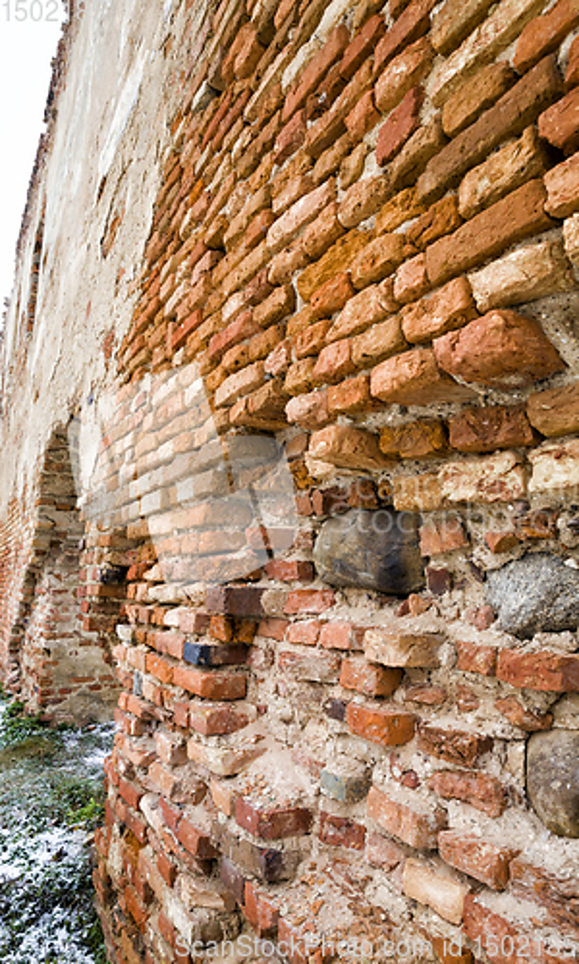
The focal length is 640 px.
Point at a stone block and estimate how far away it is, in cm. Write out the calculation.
Position in the image: (371, 552)
Edges: (317, 540), (421, 562)
Span in pixels = sqrt((421 - 317)^2 + (562 - 540)^2) = 106 px
Physical span: about 17.4 cm
Depth = focal length * physical span / span in pixels = 640 * 17.4 / 106 = 105.1 cm
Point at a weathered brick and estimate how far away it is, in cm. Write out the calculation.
Position in the image: (493, 130)
Edges: (417, 195), (556, 70)
Span in pixels = sqrt((556 - 417)^2 + (195 - 70)^2) = 187 px
Physical span: about 23.4 cm
Depth = focal length * physical span / span in pixels = 640 * 23.4 / 187 = 80.1 cm
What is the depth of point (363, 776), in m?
0.98
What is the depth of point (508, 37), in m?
0.81
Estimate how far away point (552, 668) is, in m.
0.76
